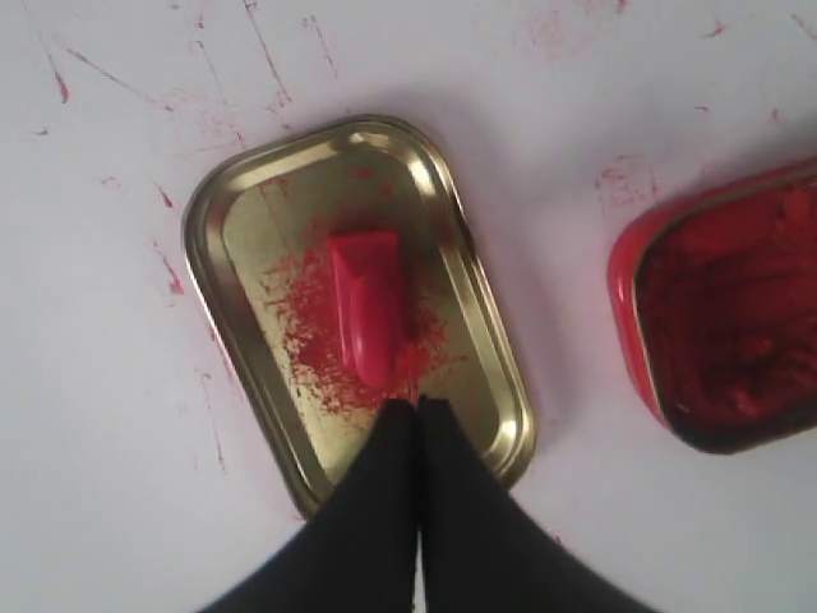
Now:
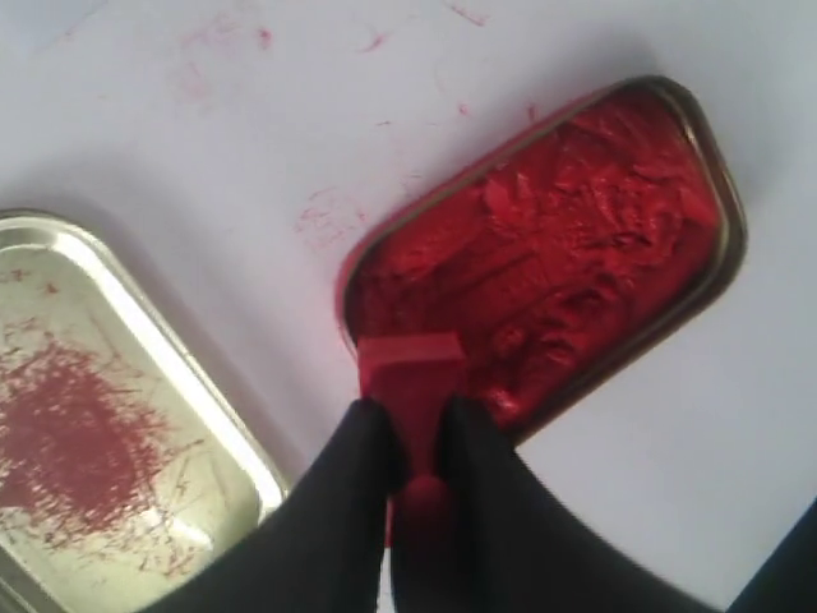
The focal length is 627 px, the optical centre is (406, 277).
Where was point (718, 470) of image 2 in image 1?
out of view
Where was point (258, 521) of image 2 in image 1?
[490, 441]
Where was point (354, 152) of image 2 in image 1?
[667, 132]
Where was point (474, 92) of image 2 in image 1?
[791, 101]
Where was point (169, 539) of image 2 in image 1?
hidden
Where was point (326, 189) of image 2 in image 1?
[632, 160]
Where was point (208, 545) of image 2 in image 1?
hidden
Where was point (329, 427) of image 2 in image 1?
[573, 376]
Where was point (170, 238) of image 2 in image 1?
[491, 172]
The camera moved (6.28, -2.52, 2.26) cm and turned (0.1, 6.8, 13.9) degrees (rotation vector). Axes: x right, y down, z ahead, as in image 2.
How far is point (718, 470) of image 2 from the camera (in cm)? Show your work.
Match in image 1: out of view, so can't triangulate
Depth ≈ 24.8 cm
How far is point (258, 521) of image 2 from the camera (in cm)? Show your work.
Match in image 1: (490, 441)
Lens distortion: small
Without the rotation = (490, 441) rotated by (-0.1, -6.8, -13.9) degrees = (452, 424)
Disparity in x = 452 − 258 = 194 px
Pixels from centre = 452 − 406 = 46 px
Depth = (focal length × move right − pixels from centre × move ahead) / disparity = (627 × 6.28 − 46 × 2.26) / 194 = (3937.56 − 103.96) / 194 = 3833.6 / 194 = 19.8 cm
